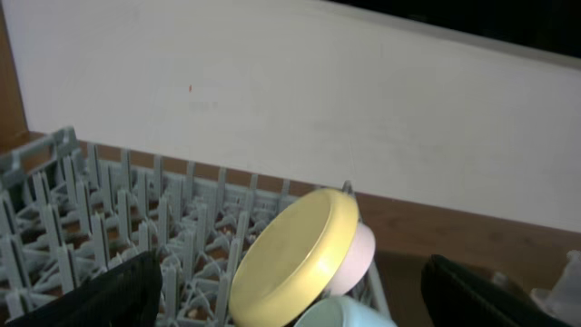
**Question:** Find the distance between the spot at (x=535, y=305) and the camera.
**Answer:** The camera is 0.465 m from the spot at (x=535, y=305).

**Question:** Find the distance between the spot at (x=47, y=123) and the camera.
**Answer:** The camera is 0.638 m from the spot at (x=47, y=123).

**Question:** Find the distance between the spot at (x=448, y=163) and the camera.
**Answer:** The camera is 0.667 m from the spot at (x=448, y=163).

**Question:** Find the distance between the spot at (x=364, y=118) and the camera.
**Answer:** The camera is 0.625 m from the spot at (x=364, y=118).

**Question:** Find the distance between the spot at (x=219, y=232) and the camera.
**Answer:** The camera is 0.450 m from the spot at (x=219, y=232).

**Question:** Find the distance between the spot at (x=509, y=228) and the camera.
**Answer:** The camera is 0.691 m from the spot at (x=509, y=228).

